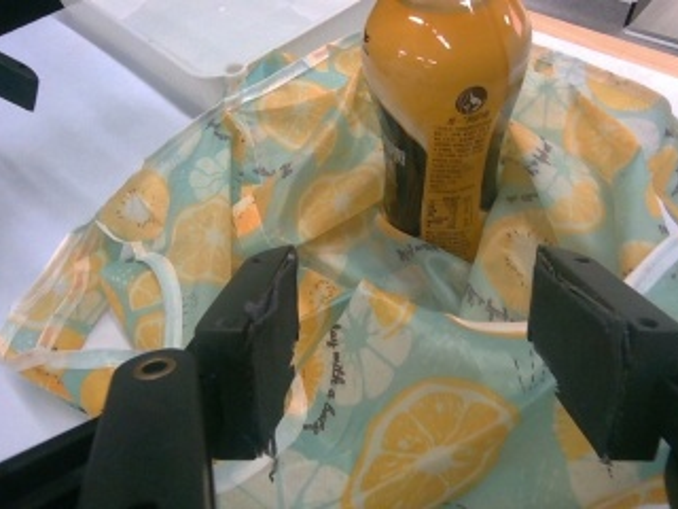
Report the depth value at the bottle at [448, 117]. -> Estimated at 15.7 cm.
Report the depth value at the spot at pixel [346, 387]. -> Estimated at 16.5 cm.
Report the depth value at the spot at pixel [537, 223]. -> Estimated at 19.4 cm.
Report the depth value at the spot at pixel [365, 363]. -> Estimated at 16.3 cm.
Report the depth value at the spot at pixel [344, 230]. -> Estimated at 24.8 cm.
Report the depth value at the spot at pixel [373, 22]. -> Estimated at 15.7 cm.
